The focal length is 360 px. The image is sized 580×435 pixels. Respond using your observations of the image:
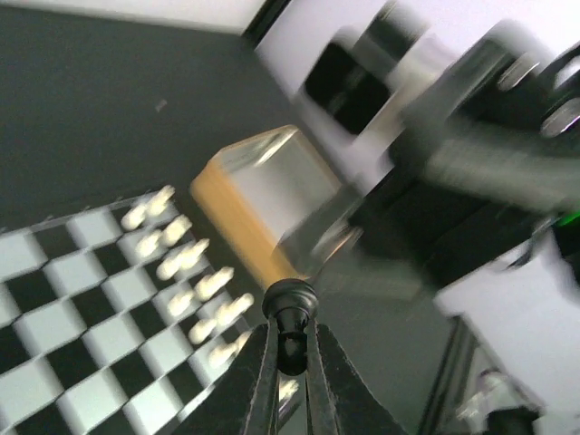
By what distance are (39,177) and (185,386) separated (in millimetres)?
229

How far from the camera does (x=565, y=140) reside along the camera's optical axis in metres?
0.110

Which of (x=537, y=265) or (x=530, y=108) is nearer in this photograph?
(x=530, y=108)

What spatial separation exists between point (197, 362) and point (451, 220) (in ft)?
0.844

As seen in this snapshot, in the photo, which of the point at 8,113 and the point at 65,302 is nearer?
the point at 65,302

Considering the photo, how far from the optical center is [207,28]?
24.67 inches

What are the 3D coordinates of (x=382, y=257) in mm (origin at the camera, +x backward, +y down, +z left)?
(-155, 17, -40)

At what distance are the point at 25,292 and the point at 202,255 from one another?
0.507 feet

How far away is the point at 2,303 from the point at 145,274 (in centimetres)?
10.4

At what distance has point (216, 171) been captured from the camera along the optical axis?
0.401 m

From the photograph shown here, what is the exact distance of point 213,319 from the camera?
1.138ft

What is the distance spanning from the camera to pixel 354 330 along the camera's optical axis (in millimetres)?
493

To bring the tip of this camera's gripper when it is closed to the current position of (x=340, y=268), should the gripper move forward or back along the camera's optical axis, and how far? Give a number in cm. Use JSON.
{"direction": "forward", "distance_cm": 3.6}

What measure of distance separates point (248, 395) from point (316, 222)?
88 mm

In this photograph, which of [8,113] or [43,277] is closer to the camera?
[43,277]

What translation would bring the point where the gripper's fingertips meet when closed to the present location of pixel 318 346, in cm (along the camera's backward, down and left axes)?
(1.7, -0.5, -0.5)

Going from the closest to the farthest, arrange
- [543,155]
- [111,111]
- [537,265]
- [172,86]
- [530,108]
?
[543,155] → [530,108] → [111,111] → [172,86] → [537,265]

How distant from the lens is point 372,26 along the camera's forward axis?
0.165 meters

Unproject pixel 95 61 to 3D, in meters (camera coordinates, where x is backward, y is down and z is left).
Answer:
(-0.427, -0.192, 0.237)

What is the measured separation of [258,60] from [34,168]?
479mm

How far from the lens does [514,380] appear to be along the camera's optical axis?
715 millimetres

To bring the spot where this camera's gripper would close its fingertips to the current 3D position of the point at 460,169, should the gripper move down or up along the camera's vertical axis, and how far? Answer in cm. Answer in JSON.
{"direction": "up", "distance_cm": 4.6}

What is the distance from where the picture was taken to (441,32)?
58.7cm

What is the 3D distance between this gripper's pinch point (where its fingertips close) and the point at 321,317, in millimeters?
382

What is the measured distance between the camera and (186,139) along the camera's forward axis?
46.2 centimetres

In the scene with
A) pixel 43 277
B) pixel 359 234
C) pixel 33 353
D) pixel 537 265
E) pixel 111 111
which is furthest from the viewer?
pixel 537 265

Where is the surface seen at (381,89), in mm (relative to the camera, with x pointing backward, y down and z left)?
(-170, -63, -43)
